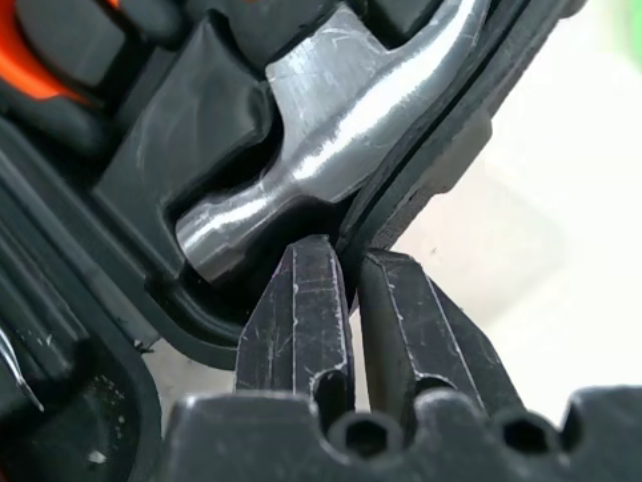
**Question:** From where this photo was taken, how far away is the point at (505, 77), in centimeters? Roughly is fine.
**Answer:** Around 9 cm.

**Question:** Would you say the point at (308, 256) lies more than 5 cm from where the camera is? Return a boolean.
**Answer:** True

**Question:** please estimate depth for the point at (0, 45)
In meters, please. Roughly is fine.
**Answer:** About 0.14 m from the camera.

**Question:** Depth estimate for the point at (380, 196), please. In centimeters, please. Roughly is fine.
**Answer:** Around 10 cm.

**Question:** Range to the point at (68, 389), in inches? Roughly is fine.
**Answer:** Roughly 5 in.

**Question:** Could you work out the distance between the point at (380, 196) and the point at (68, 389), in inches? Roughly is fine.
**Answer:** Best guess: 3 in.

